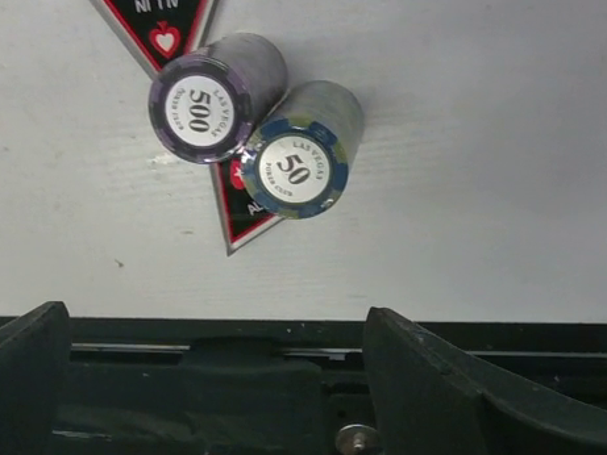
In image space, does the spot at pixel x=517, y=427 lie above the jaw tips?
no
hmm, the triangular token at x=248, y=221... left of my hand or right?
right
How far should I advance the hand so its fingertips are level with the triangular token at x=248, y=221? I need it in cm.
roughly 11.4 centimeters
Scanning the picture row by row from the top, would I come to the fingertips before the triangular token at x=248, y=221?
no
